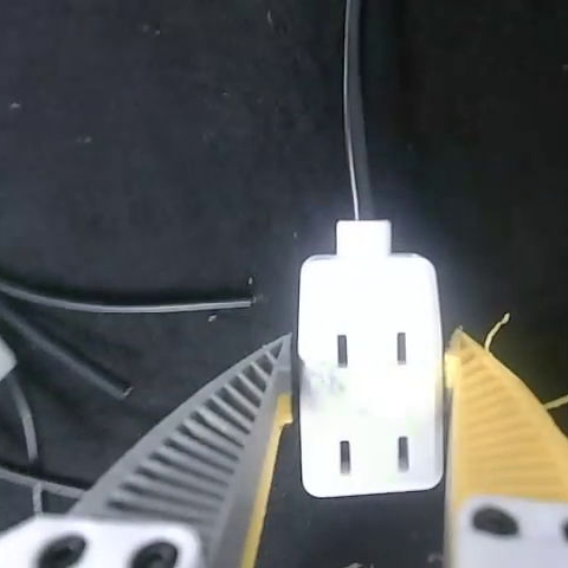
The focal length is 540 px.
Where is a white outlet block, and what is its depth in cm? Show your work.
Pixel: (369, 331)
Edge pixels: (370, 221), (370, 492)
Span in pixels = 492 - 221 = 271 px
Actual span ~ 6.0 cm
Depth = focal length * actual span / span in pixels = 540 * 6.0 / 271 = 12.0 cm
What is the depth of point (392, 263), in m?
0.12
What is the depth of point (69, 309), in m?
0.16
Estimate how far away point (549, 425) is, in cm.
9.7
